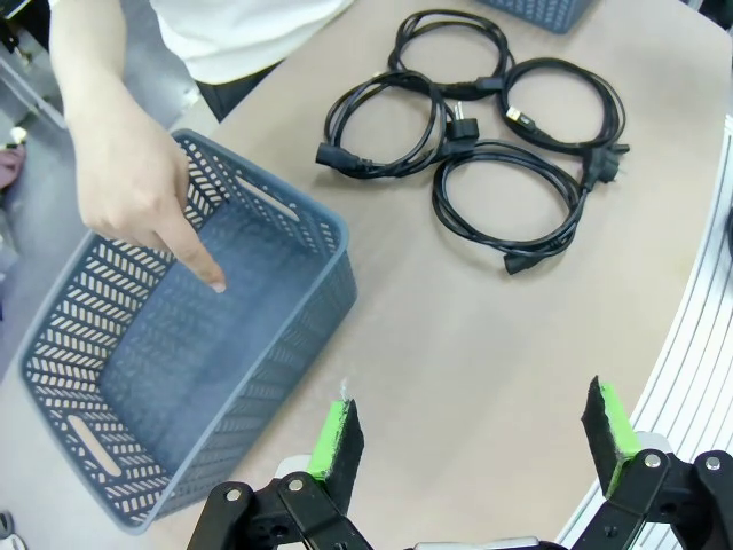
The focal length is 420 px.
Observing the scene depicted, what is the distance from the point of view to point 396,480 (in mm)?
346

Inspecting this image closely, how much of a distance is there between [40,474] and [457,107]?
2.382 ft

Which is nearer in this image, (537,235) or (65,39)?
(65,39)

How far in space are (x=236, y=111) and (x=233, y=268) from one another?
23.6 centimetres

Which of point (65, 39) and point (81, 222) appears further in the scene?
point (81, 222)

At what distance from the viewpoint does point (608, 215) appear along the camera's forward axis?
40.5 centimetres

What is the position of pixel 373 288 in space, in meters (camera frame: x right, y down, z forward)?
(0.007, 0.007, 0.411)

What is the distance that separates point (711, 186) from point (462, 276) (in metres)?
0.381

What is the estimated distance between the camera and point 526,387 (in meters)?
0.359

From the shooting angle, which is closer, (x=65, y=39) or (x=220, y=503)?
(x=220, y=503)

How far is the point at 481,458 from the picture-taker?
1.124 ft

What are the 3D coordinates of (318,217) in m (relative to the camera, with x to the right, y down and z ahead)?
(-0.036, -0.049, 0.314)

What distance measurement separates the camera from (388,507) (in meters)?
0.338

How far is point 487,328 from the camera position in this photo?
0.383 metres

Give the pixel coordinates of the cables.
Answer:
[458,125]

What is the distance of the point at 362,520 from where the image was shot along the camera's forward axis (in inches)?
13.26

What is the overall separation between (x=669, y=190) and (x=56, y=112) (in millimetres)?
2836

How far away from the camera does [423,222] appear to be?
427mm
